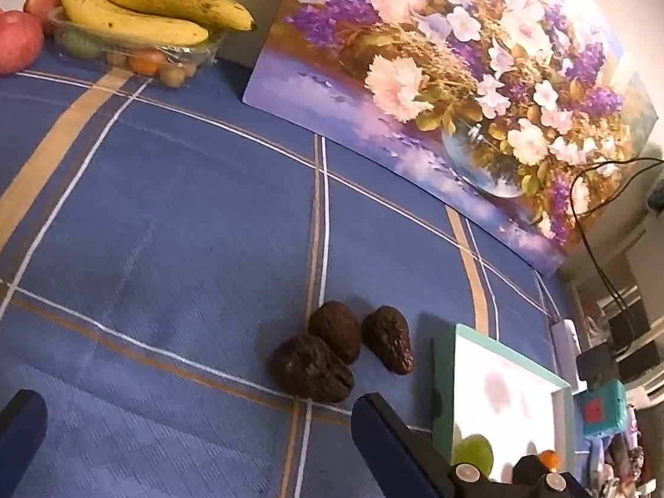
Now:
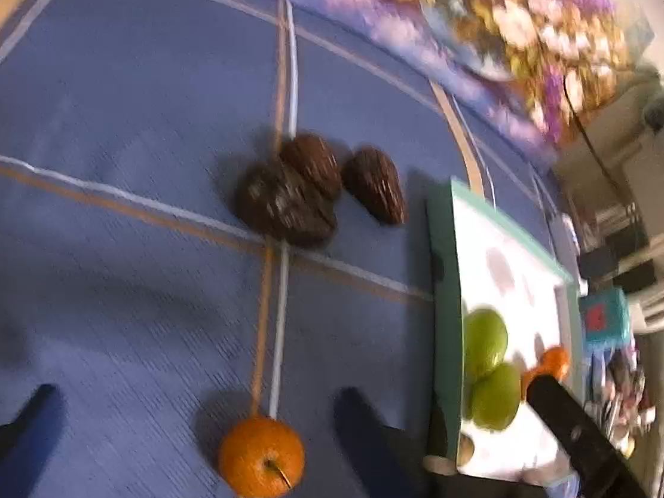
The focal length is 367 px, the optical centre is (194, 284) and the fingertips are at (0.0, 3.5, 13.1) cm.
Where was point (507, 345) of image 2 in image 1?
[492, 466]
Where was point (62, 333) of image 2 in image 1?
[131, 474]
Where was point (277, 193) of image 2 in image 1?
[308, 366]
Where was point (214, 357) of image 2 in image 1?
[249, 493]
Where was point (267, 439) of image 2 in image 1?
out of view
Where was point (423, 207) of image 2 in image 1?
[430, 347]
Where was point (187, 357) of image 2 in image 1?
[228, 493]
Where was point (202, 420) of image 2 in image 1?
out of view
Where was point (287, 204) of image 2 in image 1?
[314, 375]
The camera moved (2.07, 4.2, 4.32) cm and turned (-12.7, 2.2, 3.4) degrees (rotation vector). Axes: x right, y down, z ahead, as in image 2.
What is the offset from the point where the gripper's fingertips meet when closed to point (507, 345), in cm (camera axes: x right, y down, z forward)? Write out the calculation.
Match in image 1: (492, 466)
Lens distortion: too large to triangulate
Depth by eye: about 18.0 cm
Right of the camera: about 21.4 cm
Down from the camera: about 4.1 cm
Offset = (right, down, depth) - fingertips = (21.4, 4.1, 18.0) - (0.0, 3.5, 13.1) = (21.4, 0.6, 4.9) cm
Would the fingertips close on that exact spot? no
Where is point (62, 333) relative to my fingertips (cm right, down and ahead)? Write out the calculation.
Match in image 1: (131, 474)
Lens distortion: large, but it mostly cancels out here
Corrected for the turn = (131, 474) rotated by (12.7, -2.2, -3.4) degrees = (130, 384)
Shift in x = 130 - 62 = 68 px
Pixels from centre = 130 - 194 = -64 px
Depth = (focal length * move right - pixels from centre * move ahead) / shift = (367 * 2.07 - (-64) * 4.32) / 68 = (759.69 - (-276.48)) / 68 = 1036.17 / 68 = 15.2 cm
Right of the camera: about -5.8 cm
Down from the camera: about 2.2 cm
Offset = (right, down, depth) - fingertips = (-5.8, 2.2, 15.2) - (0.0, 3.5, 13.1) = (-5.8, -1.3, 2.1) cm
Would the fingertips close on that exact spot? no
